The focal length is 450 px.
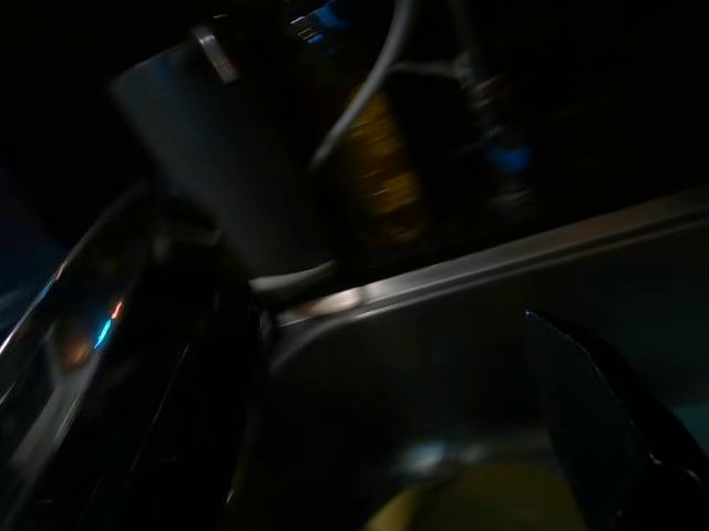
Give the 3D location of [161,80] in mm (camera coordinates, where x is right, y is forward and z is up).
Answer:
(-155, 358, 141)

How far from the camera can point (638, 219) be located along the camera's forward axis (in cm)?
36.0

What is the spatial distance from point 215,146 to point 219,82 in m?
0.052

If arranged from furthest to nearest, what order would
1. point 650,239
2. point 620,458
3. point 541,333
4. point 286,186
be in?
point 286,186
point 650,239
point 541,333
point 620,458

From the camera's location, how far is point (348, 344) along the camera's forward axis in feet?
1.410

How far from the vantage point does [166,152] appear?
39.3 centimetres

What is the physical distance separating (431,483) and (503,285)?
0.180 m

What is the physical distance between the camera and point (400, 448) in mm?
445

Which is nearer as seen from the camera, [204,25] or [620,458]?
[620,458]

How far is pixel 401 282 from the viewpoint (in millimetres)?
427

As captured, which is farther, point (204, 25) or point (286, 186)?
point (286, 186)

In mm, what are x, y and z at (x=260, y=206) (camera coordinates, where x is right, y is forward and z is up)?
(-85, 409, 44)

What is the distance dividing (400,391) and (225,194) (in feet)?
0.825

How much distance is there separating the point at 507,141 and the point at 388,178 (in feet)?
0.406

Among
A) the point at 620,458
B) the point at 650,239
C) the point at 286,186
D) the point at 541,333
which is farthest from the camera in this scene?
the point at 286,186

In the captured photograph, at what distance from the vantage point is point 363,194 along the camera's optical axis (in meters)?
0.459

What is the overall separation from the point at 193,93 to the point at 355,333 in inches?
10.08

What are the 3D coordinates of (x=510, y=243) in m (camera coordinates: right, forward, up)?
(0.140, 0.397, 0.009)

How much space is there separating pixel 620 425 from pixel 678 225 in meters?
0.355

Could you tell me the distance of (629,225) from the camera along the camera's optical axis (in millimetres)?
361

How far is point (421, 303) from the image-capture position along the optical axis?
0.413m

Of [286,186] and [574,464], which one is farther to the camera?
[286,186]

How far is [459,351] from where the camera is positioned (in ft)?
1.362
